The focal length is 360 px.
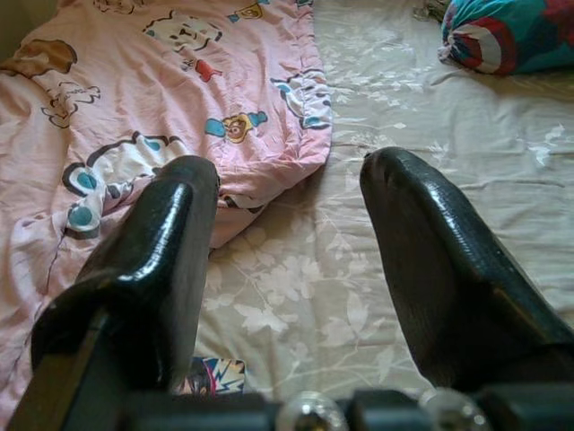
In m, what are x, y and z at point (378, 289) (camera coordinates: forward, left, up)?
(0.441, -0.117, -0.096)

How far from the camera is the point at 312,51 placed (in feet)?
2.706

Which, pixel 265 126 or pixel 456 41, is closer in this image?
pixel 265 126

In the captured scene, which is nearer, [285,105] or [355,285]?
[355,285]

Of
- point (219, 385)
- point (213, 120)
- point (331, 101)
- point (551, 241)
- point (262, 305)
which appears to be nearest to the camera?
point (219, 385)

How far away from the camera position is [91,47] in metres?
0.777

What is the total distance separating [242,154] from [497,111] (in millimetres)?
528

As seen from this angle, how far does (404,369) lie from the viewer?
1.234ft

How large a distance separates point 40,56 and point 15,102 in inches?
7.07

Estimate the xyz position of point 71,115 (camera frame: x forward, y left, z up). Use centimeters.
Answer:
(57.9, 34.3, 15.5)

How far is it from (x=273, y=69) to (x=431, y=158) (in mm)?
373

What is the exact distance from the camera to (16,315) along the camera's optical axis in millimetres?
347

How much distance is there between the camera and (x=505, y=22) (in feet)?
2.362

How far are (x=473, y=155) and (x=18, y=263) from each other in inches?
26.44

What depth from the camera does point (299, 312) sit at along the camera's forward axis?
16.32 inches

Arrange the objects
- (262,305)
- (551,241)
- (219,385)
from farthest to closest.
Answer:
1. (551,241)
2. (262,305)
3. (219,385)

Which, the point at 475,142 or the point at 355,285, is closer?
the point at 355,285

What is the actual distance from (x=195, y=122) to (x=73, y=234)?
0.953ft

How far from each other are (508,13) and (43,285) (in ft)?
2.984

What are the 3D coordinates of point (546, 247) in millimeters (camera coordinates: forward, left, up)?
(496, -367, -50)

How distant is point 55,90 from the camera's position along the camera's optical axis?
0.643m

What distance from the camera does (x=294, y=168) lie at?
48.9 cm

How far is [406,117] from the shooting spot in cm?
69.4
